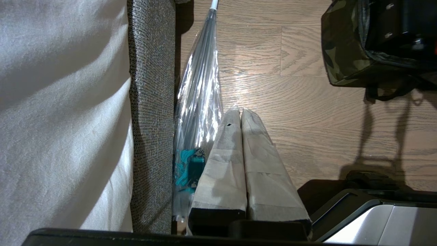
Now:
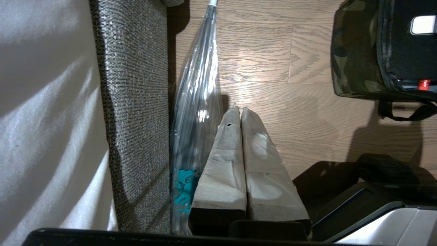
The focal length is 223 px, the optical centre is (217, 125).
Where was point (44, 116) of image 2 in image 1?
[95, 12]
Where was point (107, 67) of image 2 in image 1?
[133, 17]
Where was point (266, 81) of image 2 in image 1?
[260, 74]
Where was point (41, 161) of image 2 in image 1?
[92, 40]
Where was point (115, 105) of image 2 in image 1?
[137, 48]
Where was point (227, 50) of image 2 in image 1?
[226, 48]
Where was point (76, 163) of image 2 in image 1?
[110, 65]
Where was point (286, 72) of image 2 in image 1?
[278, 66]
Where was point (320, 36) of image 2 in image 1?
[306, 36]
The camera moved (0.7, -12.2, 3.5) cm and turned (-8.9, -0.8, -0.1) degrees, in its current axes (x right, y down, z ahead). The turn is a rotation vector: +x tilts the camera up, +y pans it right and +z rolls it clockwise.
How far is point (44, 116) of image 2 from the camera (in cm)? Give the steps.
Same point in image 1: (95, 12)
Lens distortion: small
With the camera's turn undone = (95, 12) rotated by (8.9, 0.8, 0.1) degrees = (87, -35)
Disparity in y = -35 - 116 = -151 px
Pixels from centre = -35 - 125 = -160 px
Depth = (focal length * move down - pixels from centre * move ahead) / disparity = (223 * (-12.2) - (-160) * 3.5) / (-151) = (-2720.6 - (-560)) / (-151) = -2160.6 / (-151) = 14.3 cm
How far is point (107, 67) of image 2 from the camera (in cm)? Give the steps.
Same point in image 1: (133, 17)
Lens distortion: small
With the camera's turn undone = (133, 17) rotated by (8.9, 0.8, 0.1) degrees = (129, -29)
Disparity in y = -29 - 67 = -96 px
Pixels from centre = -29 - 125 = -154 px
Depth = (focal length * move down - pixels from centre * move ahead) / disparity = (223 * (-12.2) - (-154) * 3.5) / (-96) = (-2720.6 - (-539)) / (-96) = -2181.6 / (-96) = 22.7 cm
